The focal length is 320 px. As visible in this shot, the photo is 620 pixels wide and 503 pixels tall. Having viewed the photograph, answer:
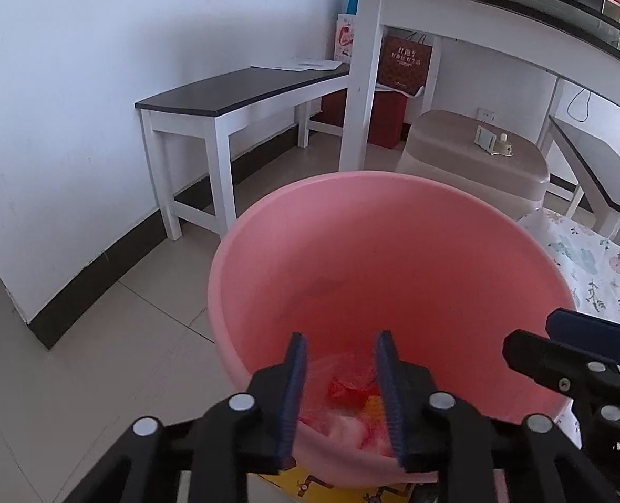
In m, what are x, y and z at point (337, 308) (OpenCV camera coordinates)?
(0.026, 0.056, 0.311)

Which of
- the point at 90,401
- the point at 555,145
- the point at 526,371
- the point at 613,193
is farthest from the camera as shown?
the point at 555,145

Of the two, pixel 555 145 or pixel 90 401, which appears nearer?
pixel 90 401

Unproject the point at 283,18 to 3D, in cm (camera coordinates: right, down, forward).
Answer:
(-13.2, -94.3, 106.5)

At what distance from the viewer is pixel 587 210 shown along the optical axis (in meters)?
1.30

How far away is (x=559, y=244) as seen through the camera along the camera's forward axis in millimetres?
247

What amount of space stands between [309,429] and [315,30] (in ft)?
5.28

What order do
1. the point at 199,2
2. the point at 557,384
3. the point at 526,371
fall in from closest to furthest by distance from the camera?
the point at 557,384, the point at 526,371, the point at 199,2

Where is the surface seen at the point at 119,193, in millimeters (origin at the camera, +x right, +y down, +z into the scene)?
(-531, -161, 777)

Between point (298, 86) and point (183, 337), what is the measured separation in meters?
0.73

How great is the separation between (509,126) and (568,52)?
1.29 metres

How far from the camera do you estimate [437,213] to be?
0.819 feet

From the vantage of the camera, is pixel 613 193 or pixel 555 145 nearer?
pixel 613 193

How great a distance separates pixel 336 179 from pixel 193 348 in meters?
0.63

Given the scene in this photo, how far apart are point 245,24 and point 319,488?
49.27 inches

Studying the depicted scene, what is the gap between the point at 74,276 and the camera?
2.314ft

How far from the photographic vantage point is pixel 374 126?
154.6 cm

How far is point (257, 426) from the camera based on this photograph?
0.07 m

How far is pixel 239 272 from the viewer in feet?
0.63

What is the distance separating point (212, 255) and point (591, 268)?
919mm

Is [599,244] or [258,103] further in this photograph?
[258,103]

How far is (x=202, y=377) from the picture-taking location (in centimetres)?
66.2

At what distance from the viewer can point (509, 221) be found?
0.701ft
